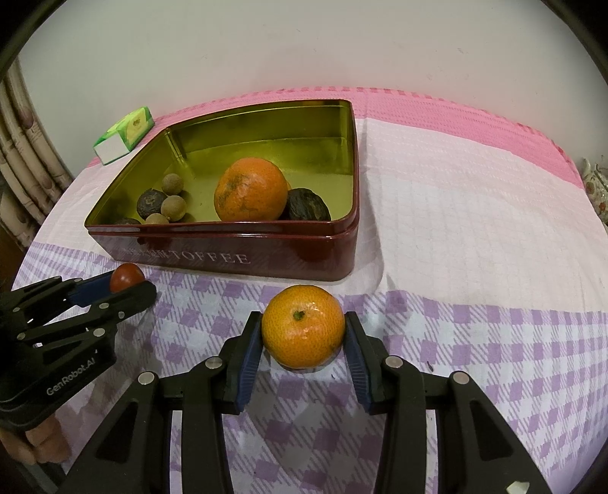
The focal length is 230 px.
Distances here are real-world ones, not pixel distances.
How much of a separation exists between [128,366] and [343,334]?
153mm

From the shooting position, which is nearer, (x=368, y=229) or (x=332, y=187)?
(x=368, y=229)

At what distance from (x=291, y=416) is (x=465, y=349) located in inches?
4.23

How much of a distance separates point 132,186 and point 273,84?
0.339 meters

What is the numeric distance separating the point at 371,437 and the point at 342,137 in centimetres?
26.5

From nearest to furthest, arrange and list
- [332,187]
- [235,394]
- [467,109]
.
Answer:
[235,394]
[332,187]
[467,109]

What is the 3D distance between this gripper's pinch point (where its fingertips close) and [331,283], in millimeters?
31

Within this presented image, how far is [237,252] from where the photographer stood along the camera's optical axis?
5.18 inches

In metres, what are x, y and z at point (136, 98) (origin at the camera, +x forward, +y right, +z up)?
(0.390, -0.438, 0.423)

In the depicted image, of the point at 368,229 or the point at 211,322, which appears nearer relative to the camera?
the point at 211,322

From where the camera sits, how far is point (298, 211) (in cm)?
13.1

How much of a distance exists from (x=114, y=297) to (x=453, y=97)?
0.557 meters

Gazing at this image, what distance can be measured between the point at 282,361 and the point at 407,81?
473mm

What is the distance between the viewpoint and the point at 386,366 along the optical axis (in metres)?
0.072

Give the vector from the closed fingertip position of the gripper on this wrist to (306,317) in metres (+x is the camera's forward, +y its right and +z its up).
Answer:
(-0.029, 0.001, 0.011)

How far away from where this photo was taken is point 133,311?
12.2 centimetres

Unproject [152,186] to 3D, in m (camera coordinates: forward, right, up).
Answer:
(0.238, -0.187, 0.089)

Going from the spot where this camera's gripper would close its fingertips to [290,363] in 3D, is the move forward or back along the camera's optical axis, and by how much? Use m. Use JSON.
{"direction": "back", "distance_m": 0.030}

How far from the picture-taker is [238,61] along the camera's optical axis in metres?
0.331

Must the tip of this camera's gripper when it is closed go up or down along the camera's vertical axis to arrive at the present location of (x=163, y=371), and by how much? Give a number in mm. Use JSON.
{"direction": "down", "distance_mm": 37}

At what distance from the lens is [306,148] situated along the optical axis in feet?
0.760

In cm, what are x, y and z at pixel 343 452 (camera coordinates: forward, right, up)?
(8.8, 2.1, -9.9)

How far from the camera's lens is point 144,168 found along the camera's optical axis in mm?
220

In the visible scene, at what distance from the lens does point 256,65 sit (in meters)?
0.338

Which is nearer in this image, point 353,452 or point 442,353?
point 353,452

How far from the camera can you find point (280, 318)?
0.102 m

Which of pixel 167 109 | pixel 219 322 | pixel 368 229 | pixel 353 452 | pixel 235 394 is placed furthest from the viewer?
pixel 167 109
